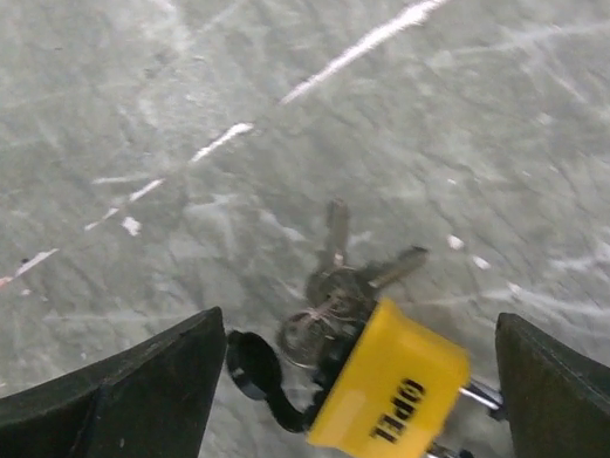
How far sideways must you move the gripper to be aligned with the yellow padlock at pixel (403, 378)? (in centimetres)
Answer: 1.4 cm right to line up with the yellow padlock at pixel (403, 378).
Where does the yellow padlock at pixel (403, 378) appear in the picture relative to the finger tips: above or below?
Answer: In the picture, the yellow padlock at pixel (403, 378) is below the finger tips.
